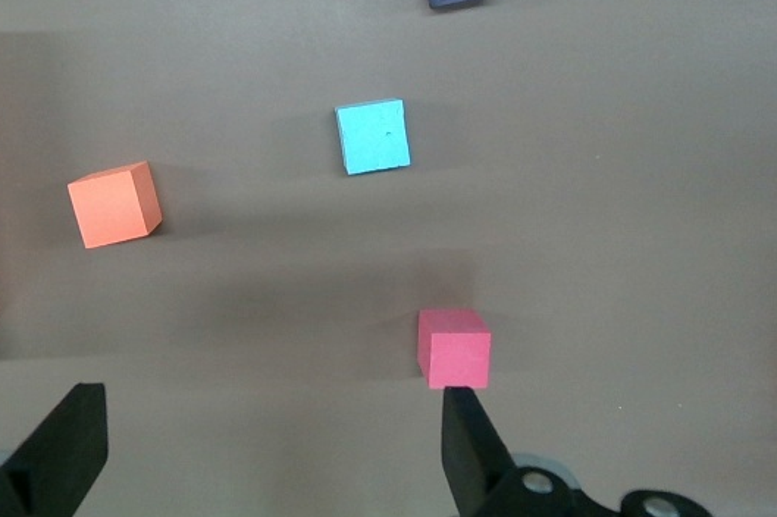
Measuring sideways from the block at (113, 200), which edge of the frame, right or left, could a ruler reach in the shortest distance? Format: JSON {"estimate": "left"}
If I put my fingers on the right side of the block at (113, 200), from the camera's view, are they between the block at (113, 200) and the light blue foam cube at (372, 127)? Format: JSON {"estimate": "yes"}
